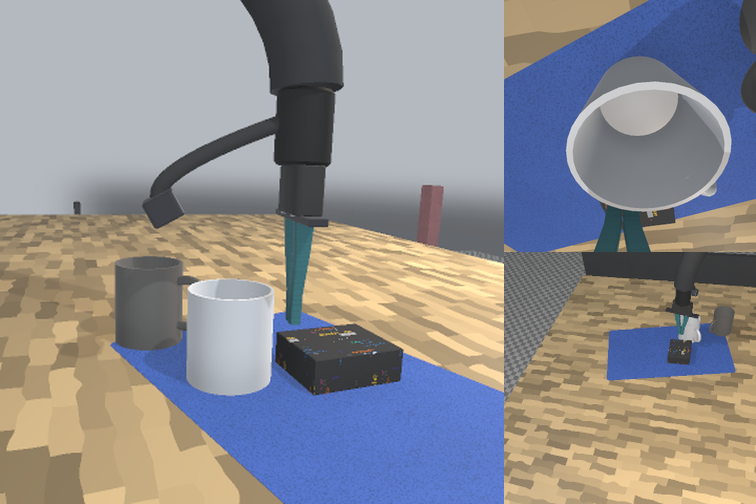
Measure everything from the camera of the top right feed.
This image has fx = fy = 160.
Measure the spot at pixel 515,172 to the mug near 648,139, straight line. [centimeters]
approx. 16.5 cm

How far is it from the spot at pixel 516,174 over to the spot at pixel 546,27? [centimeters]
approx. 16.8 cm

how about the mug near 648,139, is it farther than 34 cm from the camera
Yes or no?
no

